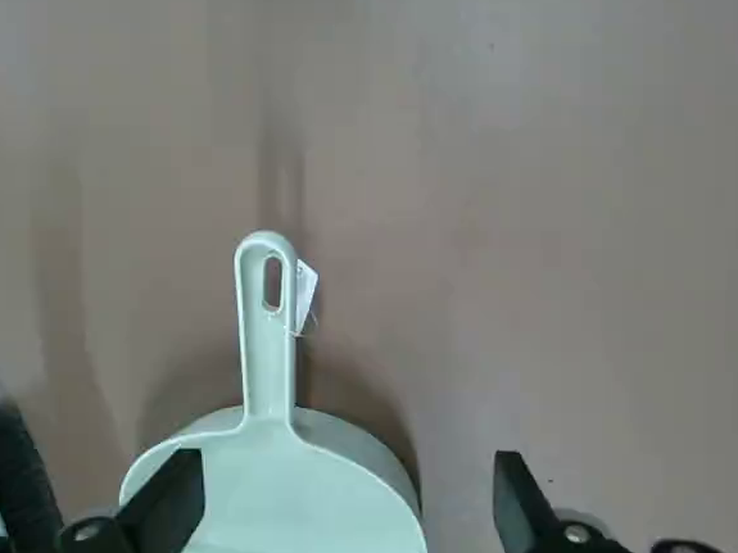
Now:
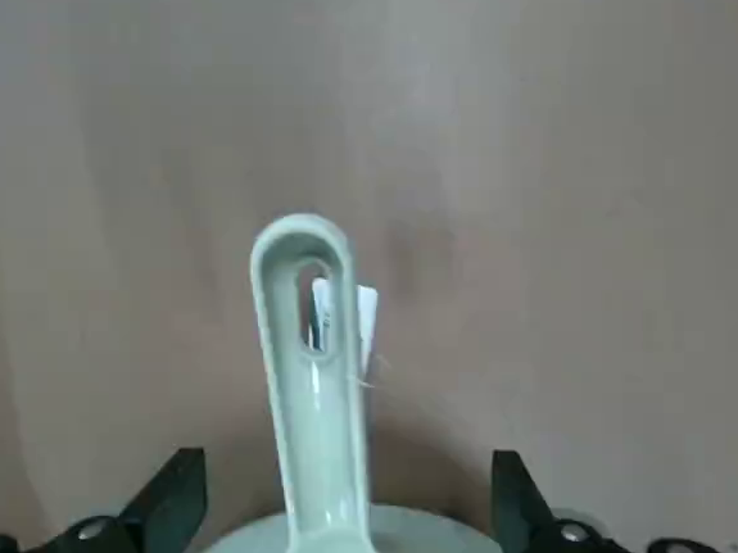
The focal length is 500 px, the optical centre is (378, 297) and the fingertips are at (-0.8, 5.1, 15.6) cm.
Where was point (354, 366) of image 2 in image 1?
[290, 324]
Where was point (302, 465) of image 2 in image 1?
[256, 374]
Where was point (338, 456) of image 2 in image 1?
[278, 373]
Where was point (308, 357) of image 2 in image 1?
[266, 312]
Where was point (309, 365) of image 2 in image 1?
[266, 317]
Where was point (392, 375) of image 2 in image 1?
[327, 329]
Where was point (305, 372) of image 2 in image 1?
[263, 321]
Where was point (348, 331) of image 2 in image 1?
[287, 304]
